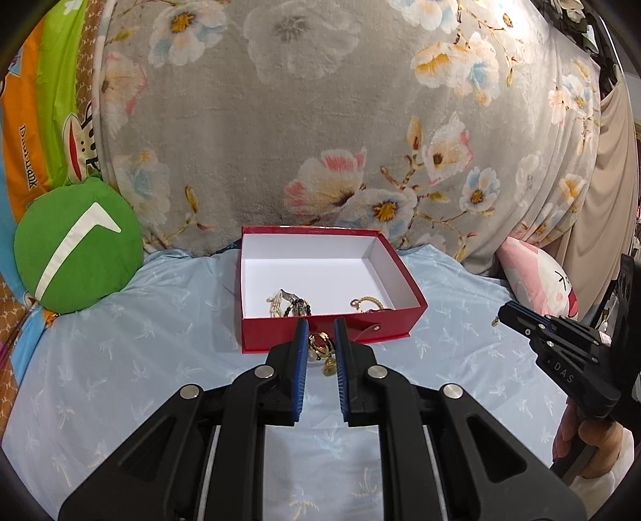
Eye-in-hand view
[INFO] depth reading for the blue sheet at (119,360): 28.2 centimeters
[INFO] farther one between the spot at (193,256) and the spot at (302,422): the spot at (193,256)
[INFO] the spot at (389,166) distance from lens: 53.5 centimeters
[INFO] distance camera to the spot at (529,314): 15.5 centimeters
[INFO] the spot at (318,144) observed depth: 47.0 centimeters
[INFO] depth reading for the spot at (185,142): 40.9 centimeters
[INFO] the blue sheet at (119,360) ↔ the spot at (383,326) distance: 46.8 centimeters
